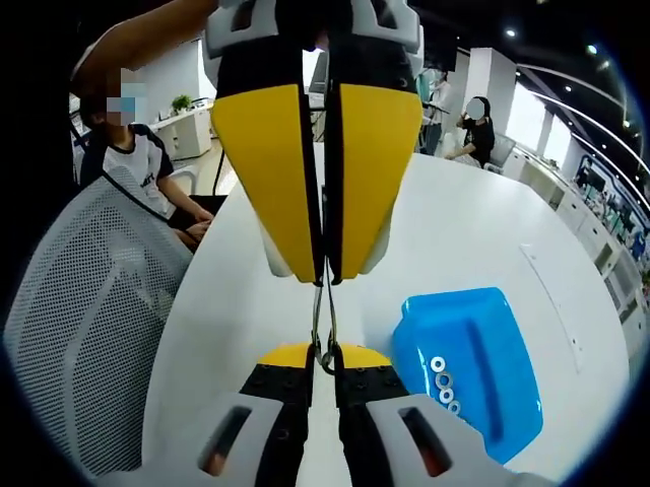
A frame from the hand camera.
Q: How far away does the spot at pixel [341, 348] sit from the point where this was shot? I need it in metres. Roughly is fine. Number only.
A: 0.10
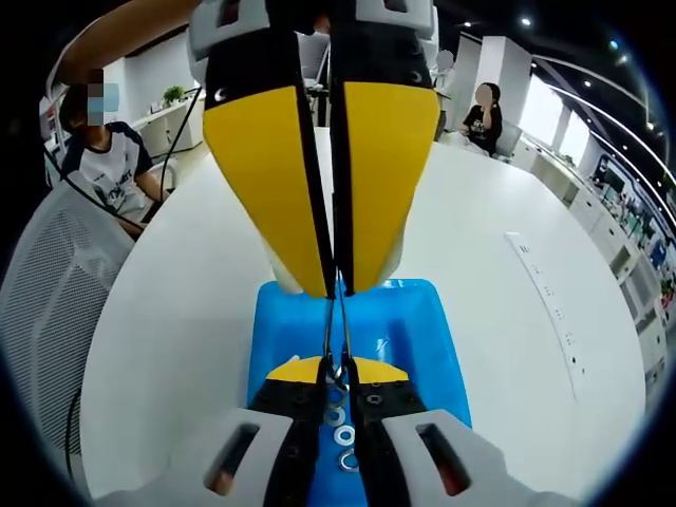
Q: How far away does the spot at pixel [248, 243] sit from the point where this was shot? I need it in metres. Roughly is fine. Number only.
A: 0.24
